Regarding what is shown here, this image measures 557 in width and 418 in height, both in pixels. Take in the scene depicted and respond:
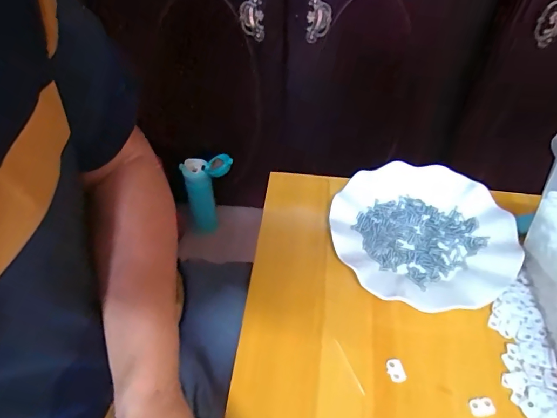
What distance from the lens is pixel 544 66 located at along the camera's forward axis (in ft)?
2.589

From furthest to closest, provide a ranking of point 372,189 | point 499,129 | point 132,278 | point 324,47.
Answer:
point 499,129 > point 324,47 > point 372,189 > point 132,278

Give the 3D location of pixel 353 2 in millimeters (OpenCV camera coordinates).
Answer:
(117, -326, 691)

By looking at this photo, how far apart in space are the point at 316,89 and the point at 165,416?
69.8 cm

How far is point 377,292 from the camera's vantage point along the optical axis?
1.338 feet

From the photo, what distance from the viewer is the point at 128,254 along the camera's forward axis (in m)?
0.350

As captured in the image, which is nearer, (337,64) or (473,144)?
(337,64)

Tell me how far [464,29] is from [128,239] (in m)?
0.654

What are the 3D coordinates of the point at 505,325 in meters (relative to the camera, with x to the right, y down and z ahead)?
(0.205, 0.106, 0.406)

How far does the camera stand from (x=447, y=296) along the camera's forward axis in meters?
0.410

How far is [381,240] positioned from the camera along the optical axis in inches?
18.14

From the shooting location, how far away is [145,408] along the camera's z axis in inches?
10.70

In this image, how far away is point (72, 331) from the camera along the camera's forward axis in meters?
0.293

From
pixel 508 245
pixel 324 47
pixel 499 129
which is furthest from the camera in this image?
pixel 499 129

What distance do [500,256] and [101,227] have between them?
14.84 inches

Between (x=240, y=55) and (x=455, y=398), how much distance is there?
677 millimetres

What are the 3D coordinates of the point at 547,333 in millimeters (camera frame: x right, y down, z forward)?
(237, 110, 397)

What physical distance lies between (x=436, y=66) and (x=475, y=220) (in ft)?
1.302

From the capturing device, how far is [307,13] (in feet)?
2.347

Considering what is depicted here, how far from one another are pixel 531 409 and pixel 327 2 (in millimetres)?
609

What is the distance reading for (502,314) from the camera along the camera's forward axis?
411 mm

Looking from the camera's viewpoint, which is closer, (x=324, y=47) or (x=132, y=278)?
(x=132, y=278)
